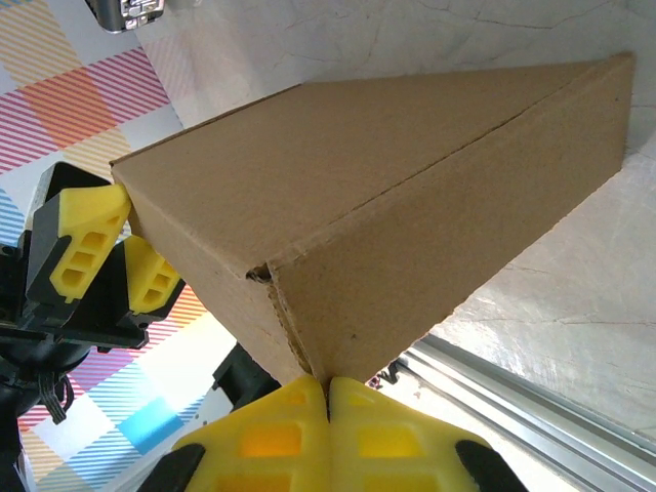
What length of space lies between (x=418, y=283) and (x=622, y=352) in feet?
0.49

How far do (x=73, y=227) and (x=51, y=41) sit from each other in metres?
0.50

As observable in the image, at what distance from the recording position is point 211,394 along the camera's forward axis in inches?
17.57

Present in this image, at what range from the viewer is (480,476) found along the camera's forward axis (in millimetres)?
55

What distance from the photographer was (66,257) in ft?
0.66

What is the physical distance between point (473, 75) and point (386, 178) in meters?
0.10

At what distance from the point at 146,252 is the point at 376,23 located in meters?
0.18

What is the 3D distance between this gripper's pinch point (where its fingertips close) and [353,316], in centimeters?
2.0

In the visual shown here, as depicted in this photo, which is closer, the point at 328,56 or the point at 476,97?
the point at 476,97

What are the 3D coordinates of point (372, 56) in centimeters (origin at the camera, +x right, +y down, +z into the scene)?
(2.7, -10.3, 21.6)

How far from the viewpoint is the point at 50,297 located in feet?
0.67

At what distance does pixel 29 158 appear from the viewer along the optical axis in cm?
55.3

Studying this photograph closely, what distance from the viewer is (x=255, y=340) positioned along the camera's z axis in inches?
4.57

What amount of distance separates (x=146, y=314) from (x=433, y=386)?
0.873 ft

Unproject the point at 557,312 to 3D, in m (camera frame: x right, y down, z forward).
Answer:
(0.122, 0.034, 0.208)

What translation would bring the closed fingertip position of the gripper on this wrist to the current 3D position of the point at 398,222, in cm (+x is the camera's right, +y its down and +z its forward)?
(1.6, -4.1, 0.1)

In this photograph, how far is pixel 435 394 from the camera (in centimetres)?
38.1

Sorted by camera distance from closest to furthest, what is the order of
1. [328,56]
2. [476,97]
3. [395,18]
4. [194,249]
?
[194,249]
[476,97]
[395,18]
[328,56]

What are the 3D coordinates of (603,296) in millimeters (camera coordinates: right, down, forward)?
(127, 22, 182)

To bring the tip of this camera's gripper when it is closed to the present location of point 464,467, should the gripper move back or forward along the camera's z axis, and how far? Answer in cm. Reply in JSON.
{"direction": "back", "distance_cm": 3.6}

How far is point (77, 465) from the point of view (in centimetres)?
65.6

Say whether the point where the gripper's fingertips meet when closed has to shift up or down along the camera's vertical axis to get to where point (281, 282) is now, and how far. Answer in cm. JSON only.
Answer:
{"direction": "up", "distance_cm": 2.8}

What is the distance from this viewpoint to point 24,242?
231 millimetres

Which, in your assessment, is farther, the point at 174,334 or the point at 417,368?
the point at 174,334

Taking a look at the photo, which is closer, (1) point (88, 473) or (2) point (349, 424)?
(2) point (349, 424)

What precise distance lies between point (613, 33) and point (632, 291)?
4.09 inches

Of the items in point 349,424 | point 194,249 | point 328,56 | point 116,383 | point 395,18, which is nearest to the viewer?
point 349,424
